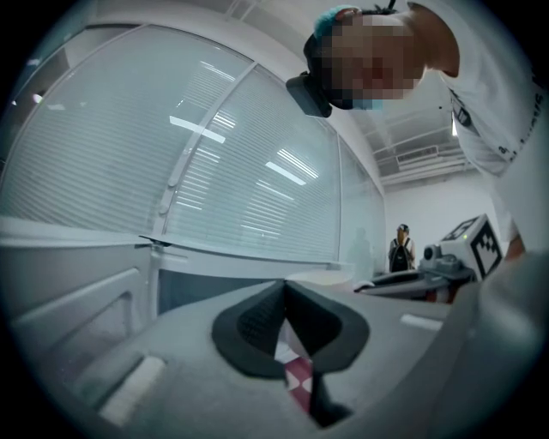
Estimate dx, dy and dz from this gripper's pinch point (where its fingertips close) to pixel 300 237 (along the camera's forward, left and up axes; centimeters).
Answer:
(68.8, -14.3, -6.7)

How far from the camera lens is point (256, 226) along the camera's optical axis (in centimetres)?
60.5

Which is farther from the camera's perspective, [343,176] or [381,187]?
[381,187]

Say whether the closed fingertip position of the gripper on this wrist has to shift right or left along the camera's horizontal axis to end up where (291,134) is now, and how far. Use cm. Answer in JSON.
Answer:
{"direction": "right", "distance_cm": 10.0}

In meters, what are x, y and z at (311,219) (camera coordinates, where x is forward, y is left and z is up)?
(0.886, -0.246, -0.002)

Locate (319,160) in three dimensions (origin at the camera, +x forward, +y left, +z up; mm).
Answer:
(1049, -376, 511)

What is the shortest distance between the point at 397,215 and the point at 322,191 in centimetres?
302.4

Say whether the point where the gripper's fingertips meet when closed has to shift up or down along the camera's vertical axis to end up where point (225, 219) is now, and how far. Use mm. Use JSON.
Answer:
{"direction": "up", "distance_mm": 49}

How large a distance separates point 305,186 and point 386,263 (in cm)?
314.1

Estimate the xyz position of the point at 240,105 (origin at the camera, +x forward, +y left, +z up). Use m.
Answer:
(0.609, 0.214, 0.680)

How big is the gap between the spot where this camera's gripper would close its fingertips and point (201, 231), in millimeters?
447

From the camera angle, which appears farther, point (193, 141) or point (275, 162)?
point (275, 162)

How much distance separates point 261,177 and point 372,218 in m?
2.133

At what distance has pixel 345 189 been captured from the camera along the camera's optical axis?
131.0 cm

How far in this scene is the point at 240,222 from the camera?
557mm

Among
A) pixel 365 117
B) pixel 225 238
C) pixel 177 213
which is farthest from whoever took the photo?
pixel 365 117

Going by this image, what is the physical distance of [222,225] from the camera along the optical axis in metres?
0.505

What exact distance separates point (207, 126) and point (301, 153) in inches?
26.08

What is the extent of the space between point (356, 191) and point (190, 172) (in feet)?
5.839

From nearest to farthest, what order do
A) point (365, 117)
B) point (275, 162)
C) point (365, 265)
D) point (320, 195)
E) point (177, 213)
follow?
point (177, 213) < point (275, 162) < point (320, 195) < point (365, 265) < point (365, 117)

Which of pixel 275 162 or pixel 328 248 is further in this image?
pixel 328 248

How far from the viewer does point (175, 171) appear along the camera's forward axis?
387mm

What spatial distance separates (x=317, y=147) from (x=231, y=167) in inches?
34.90

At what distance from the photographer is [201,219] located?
452 mm

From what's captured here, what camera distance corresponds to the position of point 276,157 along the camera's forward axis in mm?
741

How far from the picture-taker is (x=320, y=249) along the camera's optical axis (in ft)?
3.000

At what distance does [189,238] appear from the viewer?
41.8 centimetres
